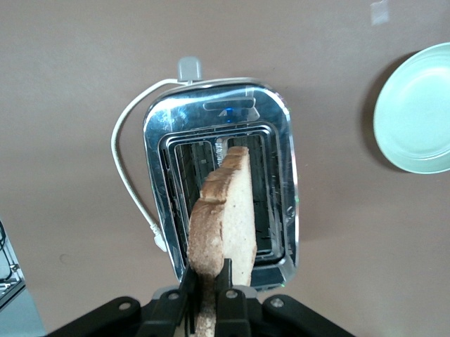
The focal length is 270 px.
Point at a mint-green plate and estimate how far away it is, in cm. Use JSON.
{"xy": [411, 119], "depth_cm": 43.4}
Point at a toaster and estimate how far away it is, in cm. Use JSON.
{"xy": [195, 121], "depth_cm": 26.3}
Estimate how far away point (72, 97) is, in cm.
43.4
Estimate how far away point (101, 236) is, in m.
0.508
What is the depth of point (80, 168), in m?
0.468
